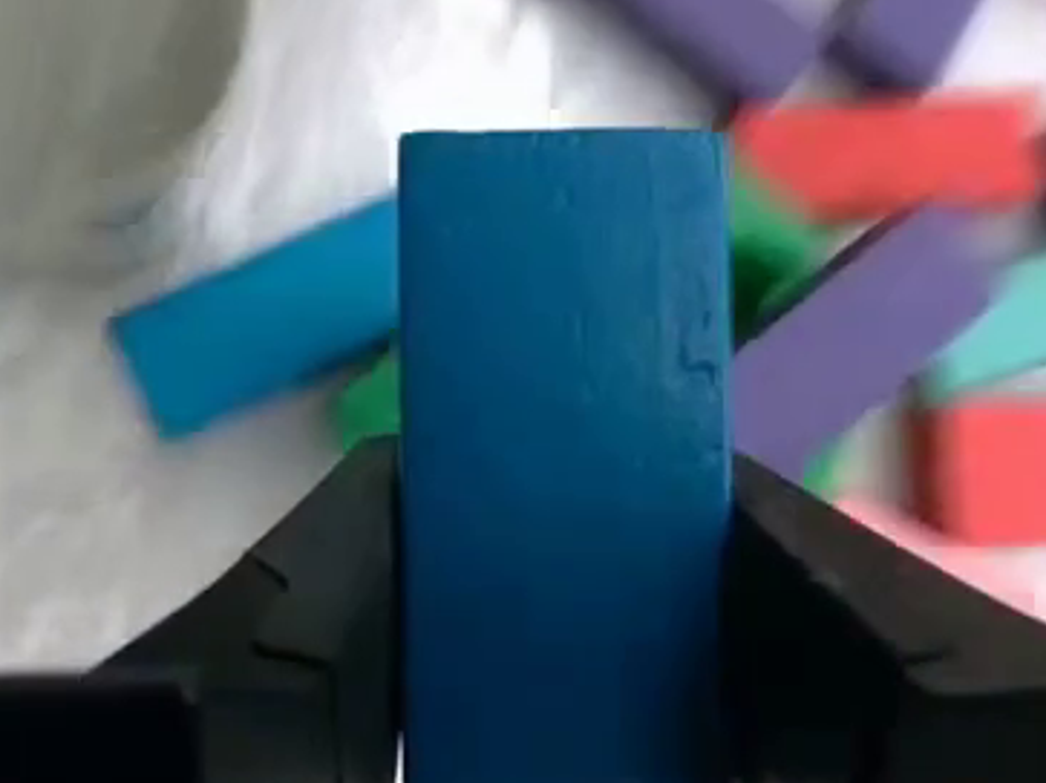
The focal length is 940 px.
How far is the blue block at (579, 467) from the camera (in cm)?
8.1
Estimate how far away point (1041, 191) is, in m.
0.22
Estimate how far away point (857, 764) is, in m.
0.06
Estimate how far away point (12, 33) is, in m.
0.18
